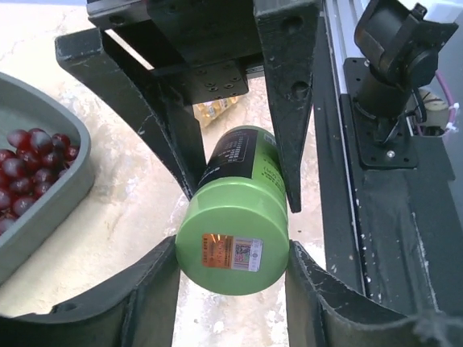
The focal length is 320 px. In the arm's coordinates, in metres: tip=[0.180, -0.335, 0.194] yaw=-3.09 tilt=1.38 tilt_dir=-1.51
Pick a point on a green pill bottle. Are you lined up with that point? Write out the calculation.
Green pill bottle: pixel (232, 239)
Spot straight below the gripper: (233, 247)
Gap right in the image ≈ 0.001 m
Gap up in the image ≈ -0.004 m
Image right, in the arm's axes = (cos(yaw), sin(yaw)) = (cos(-3.09), sin(-3.09)) = (-0.999, -0.052)
Image up, in the arm's axes = (-sin(yaw), cos(yaw)) = (0.052, -0.999)
Move = gap right × image right + gap up × image up = 0.001 × (-0.999, -0.052) + (-0.004) × (0.052, -0.999) = (-0.001, 0.004) m
Target = tip + move = (0.180, -0.335) + (-0.001, 0.004) = (0.179, -0.331) m
Length of the move = √((-0.001)² + 0.004²) = 0.004 m
Lined up (within 0.02 m)? 0.004 < 0.02, so yes
